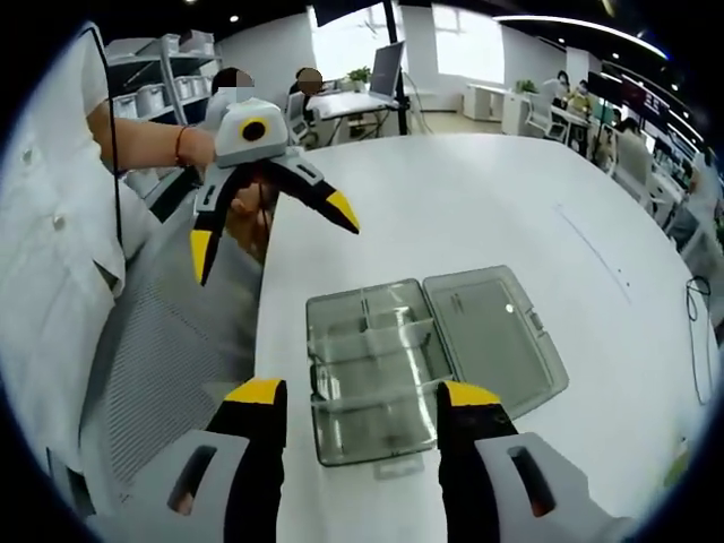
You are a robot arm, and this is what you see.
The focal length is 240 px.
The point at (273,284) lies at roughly 32.2cm from the camera.
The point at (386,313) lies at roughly 26.7cm from the camera.
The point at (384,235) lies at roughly 36.1cm from the camera.
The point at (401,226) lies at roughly 37.1cm from the camera.
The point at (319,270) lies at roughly 32.9cm from the camera.
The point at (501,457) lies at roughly 4.5cm from the camera.
